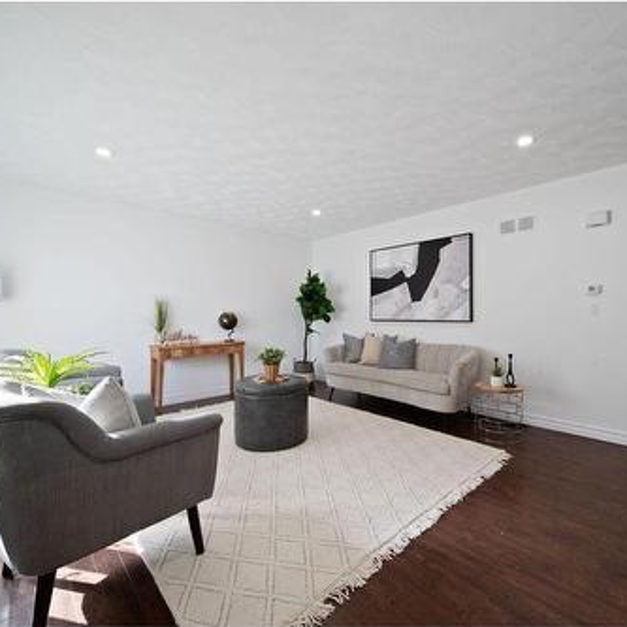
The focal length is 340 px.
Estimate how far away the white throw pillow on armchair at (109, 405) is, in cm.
144.5
